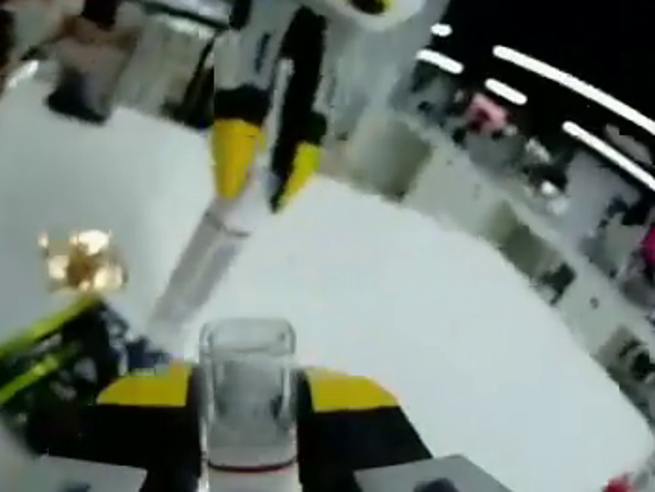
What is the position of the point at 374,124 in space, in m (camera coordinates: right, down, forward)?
(0.464, -1.121, 3.609)

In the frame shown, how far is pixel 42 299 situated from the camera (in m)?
0.216

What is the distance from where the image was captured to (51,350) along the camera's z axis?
0.191m

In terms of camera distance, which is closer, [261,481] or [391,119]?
[261,481]

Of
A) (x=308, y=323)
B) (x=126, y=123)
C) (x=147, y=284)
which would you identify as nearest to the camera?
(x=147, y=284)

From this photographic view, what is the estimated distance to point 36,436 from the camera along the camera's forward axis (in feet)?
0.469

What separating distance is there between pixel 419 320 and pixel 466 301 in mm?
173

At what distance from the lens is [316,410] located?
3.87 inches

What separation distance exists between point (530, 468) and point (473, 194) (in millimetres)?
2585

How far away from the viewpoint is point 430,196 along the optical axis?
2991 mm

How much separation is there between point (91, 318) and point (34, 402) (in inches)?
3.35

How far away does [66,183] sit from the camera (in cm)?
32.7

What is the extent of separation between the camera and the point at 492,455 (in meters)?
0.346

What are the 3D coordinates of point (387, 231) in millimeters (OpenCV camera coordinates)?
(107, -23, 701)

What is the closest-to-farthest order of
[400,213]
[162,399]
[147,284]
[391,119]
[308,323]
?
[162,399]
[147,284]
[308,323]
[400,213]
[391,119]

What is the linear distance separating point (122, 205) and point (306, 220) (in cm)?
27.4

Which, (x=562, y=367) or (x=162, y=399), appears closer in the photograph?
(x=162, y=399)

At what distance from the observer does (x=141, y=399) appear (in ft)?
0.292

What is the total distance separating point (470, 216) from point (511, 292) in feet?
6.652

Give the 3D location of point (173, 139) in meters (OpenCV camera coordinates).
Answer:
(-0.238, -0.165, 0.570)

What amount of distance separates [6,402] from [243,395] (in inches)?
5.71

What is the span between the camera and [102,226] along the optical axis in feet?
1.031

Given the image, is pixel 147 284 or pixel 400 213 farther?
pixel 400 213
